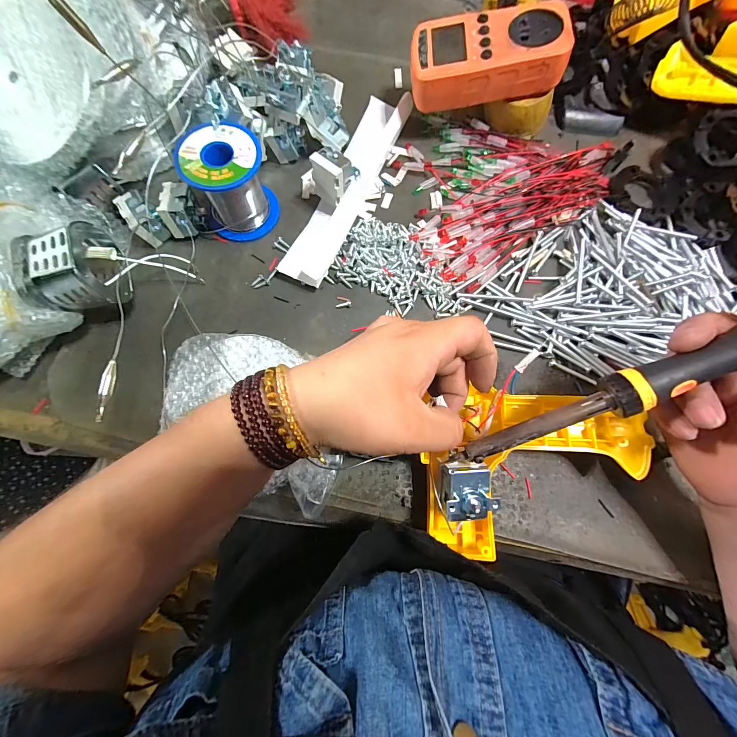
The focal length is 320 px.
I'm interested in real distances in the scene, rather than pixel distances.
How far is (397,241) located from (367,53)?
0.850ft

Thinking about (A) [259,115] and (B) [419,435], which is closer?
(B) [419,435]

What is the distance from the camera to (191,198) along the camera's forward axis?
279 millimetres

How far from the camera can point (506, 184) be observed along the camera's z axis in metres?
0.292

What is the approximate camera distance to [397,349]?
0.536 ft

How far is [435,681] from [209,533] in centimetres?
13.1

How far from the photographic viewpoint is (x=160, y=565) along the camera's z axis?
167 millimetres

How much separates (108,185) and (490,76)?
343 millimetres

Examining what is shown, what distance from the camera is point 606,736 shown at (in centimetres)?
12.9

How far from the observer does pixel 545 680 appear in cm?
14.5

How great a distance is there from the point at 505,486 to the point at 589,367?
115 mm

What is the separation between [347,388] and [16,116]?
0.339 meters

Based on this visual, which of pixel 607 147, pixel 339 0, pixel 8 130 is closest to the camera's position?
pixel 8 130

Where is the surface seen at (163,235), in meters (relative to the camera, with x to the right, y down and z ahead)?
(-0.187, -0.122, 0.294)

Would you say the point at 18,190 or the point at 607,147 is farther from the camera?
the point at 607,147

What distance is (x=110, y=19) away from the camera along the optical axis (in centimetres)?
24.9

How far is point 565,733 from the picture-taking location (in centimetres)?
13.2

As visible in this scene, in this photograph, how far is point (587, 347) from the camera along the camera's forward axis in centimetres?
25.7

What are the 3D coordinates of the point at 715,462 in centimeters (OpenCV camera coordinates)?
(20.1, 5.5, 18.6)

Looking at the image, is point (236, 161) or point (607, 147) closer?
point (236, 161)

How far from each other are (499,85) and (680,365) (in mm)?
271

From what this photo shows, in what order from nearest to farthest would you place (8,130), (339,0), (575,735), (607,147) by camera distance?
(575,735)
(8,130)
(607,147)
(339,0)

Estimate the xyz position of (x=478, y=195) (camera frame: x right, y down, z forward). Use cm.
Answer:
(10.0, -15.8, 29.3)
